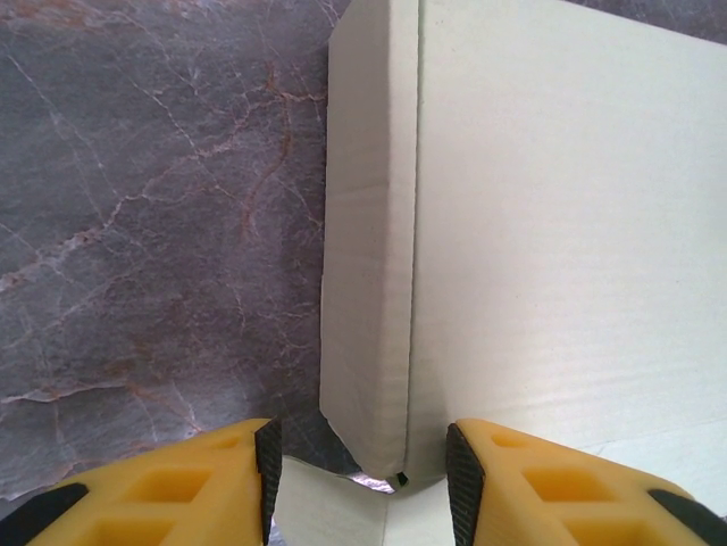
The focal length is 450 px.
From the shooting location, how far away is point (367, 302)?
0.090m

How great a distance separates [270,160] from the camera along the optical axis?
0.115 m

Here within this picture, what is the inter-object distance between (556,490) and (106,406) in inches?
3.82

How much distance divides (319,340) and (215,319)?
2.9 cm

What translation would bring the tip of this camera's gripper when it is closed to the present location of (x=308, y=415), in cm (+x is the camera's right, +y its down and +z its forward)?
(-1.5, 0.5, 3.1)

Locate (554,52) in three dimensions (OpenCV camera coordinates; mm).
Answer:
(43, -48, 96)

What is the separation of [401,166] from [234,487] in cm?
5.9

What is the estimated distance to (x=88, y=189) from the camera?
100 millimetres

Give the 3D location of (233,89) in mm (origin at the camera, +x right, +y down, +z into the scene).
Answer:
(-31, -46, 110)

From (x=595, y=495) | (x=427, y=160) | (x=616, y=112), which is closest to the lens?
(x=595, y=495)

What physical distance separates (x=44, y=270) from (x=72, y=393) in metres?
0.029

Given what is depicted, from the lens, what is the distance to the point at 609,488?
2.46 inches

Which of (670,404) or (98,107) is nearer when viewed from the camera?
(98,107)

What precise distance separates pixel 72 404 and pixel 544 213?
0.115 m

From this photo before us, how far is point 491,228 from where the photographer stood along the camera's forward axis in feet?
0.305

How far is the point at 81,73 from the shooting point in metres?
0.097

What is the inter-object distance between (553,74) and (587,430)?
0.085 meters

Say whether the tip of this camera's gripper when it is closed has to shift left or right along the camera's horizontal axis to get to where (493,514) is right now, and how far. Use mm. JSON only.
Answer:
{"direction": "right", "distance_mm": 19}

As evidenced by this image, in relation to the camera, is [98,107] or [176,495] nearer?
[176,495]

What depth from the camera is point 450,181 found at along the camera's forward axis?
8.7 cm

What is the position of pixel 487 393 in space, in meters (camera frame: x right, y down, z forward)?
(0.028, 0.026, 0.097)

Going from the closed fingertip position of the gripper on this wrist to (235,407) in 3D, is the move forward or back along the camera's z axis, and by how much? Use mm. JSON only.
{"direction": "forward", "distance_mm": 23}

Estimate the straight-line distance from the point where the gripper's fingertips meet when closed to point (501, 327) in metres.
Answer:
0.038

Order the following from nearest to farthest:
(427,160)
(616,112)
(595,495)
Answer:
(595,495) < (427,160) < (616,112)

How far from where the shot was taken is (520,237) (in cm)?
9.6

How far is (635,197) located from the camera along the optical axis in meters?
0.110

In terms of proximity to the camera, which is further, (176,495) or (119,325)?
(119,325)
